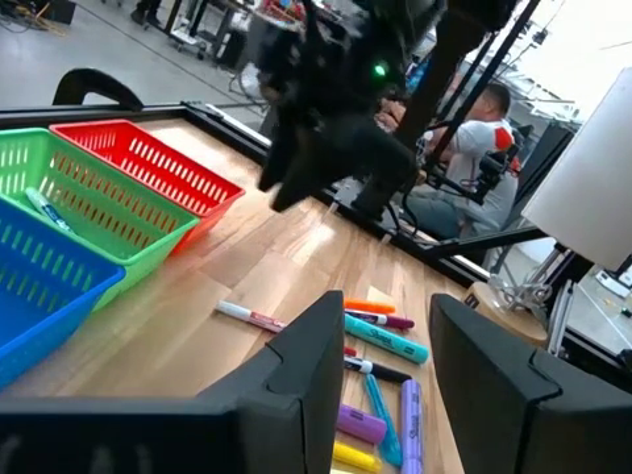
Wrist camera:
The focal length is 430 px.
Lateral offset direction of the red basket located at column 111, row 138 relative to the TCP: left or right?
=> Left!
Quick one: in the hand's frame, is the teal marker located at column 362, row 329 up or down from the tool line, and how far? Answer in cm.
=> You need 18.5cm down.
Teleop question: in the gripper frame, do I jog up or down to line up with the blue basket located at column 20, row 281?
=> It's down.
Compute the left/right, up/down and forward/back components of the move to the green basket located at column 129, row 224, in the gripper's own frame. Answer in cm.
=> It's 20.8cm left, 5.8cm down and 25.5cm forward.
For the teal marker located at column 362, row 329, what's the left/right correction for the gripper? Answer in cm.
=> Probably 0.4cm left.
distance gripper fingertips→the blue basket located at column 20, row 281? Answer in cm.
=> Looks like 27.4cm.
